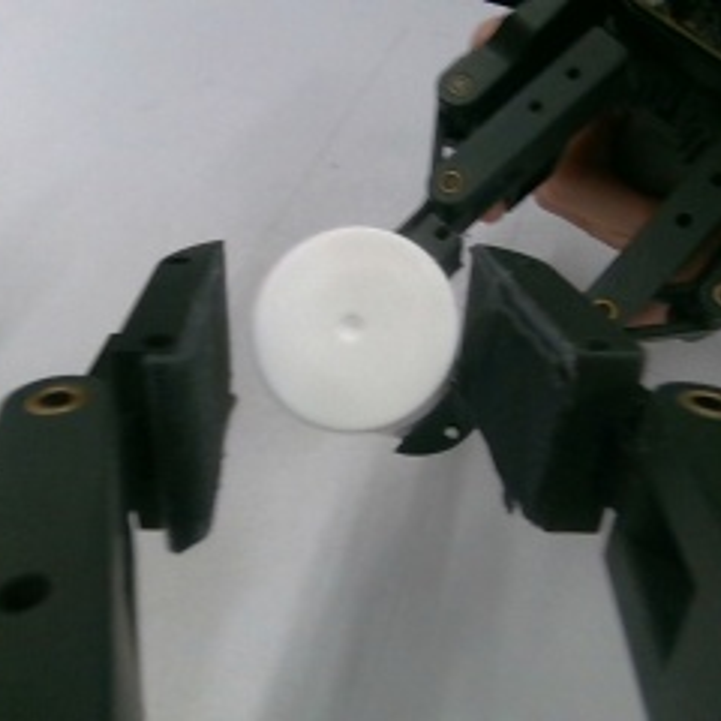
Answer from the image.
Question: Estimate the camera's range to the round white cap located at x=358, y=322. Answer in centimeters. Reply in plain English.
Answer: 9.7cm from the camera.

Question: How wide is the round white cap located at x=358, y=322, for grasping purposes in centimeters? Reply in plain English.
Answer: Around 3.0cm across.

